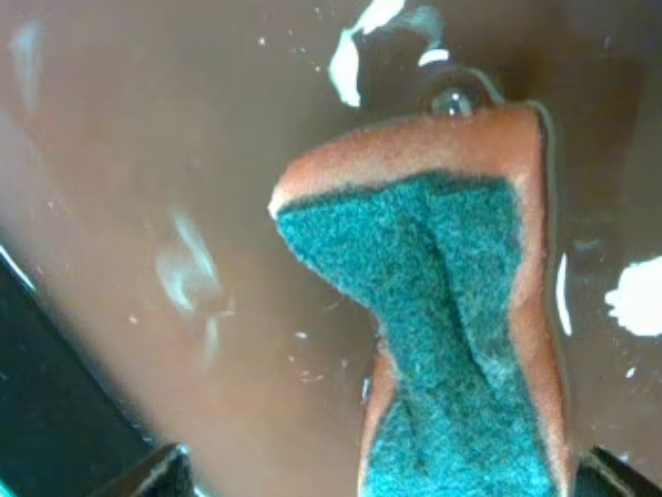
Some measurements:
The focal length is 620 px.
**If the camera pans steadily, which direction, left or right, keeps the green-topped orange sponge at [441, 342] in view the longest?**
Right.

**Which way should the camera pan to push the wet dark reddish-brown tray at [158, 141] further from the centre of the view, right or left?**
Right.

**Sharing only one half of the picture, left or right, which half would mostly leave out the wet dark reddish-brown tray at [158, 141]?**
Right.

